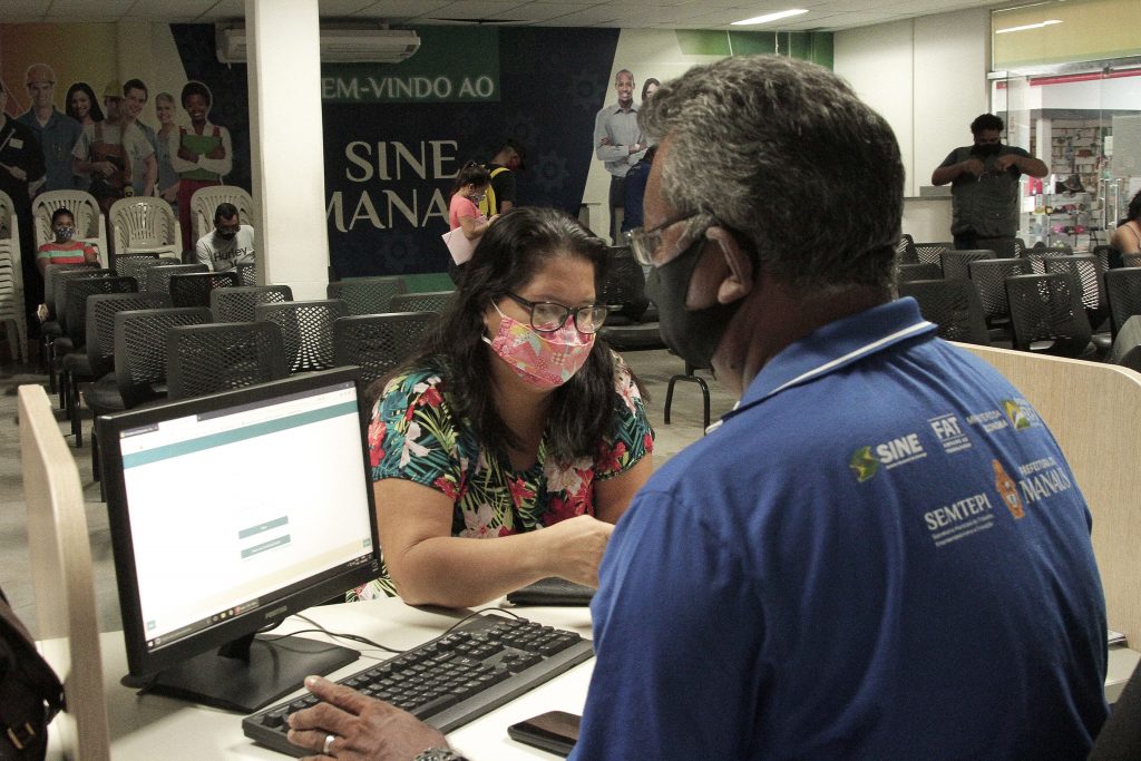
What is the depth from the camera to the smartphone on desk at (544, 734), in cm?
150.7
